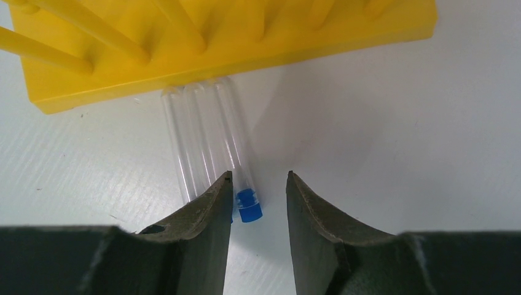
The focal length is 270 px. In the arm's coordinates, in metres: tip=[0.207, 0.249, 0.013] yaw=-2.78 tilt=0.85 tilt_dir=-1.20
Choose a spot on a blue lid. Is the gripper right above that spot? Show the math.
Blue lid: at (250, 212)
Spot straight below the gripper: (260, 174)
Error right in the image ≈ -0.005 m
Error up in the image ≈ -0.022 m
Image right, in the arm's axes = (cos(yaw), sin(yaw)) = (cos(-2.78), sin(-2.78)) = (-0.935, -0.354)
Image up, in the arm's axes = (-sin(yaw), cos(yaw)) = (0.354, -0.935)
Move = error right · image right + error up · image up = -0.005 · (-0.935, -0.354) + (-0.022) · (0.354, -0.935) = (-0.003, 0.022) m
Goal = tip + move = (0.207, 0.249) + (-0.003, 0.022) = (0.204, 0.271) m
Distance to move = √((-0.003)² + 0.022²) = 0.022 m
Lined up (within 0.02 m)? 0.022 ≥ 0.02, so no
